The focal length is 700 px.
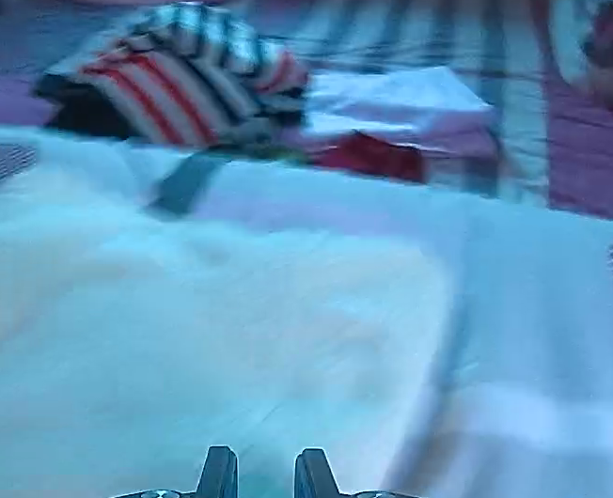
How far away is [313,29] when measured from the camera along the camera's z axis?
1326 mm

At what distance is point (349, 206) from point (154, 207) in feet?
0.30

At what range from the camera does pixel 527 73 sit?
45.23 inches

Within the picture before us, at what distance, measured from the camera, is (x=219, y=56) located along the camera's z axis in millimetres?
805

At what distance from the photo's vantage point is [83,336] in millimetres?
225

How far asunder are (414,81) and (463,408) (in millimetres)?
852

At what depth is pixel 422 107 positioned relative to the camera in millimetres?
924

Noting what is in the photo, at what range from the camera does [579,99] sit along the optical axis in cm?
107.2

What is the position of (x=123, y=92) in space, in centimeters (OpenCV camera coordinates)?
(-21.3, -18.6, 79.2)

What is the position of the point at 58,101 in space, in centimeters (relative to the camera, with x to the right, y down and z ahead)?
(-32.3, -19.9, 86.9)

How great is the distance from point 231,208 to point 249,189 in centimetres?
2.0

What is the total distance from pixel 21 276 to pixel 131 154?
0.14m

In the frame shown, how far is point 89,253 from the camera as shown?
254mm

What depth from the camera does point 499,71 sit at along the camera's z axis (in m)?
1.15

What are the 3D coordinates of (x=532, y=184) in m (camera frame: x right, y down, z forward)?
(0.289, -0.084, 0.861)

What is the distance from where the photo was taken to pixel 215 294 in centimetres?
24.5

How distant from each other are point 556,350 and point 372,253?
0.08 m

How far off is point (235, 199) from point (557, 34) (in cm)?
113.3
